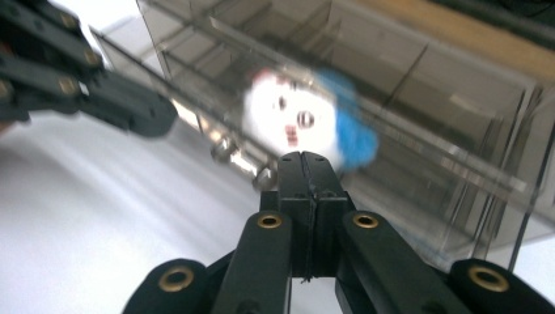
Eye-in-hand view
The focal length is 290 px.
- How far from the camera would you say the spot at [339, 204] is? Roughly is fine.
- 8 cm
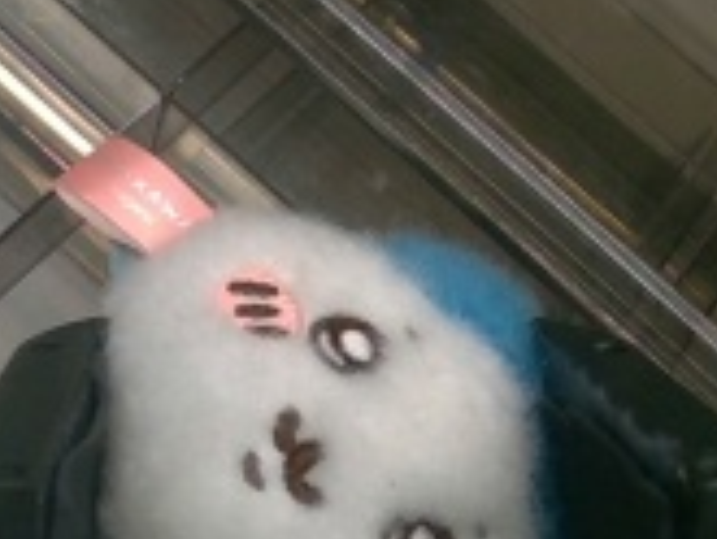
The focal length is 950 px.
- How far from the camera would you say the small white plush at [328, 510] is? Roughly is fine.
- 8 cm
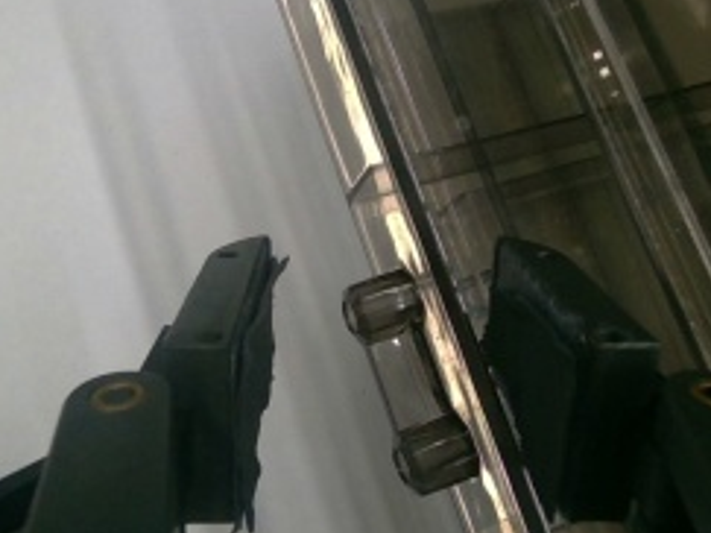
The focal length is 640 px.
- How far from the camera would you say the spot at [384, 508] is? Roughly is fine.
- 18 cm
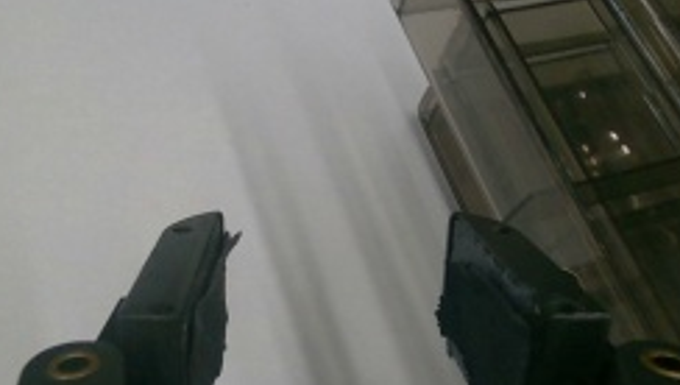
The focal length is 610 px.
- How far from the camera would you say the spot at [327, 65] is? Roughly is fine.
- 27 cm
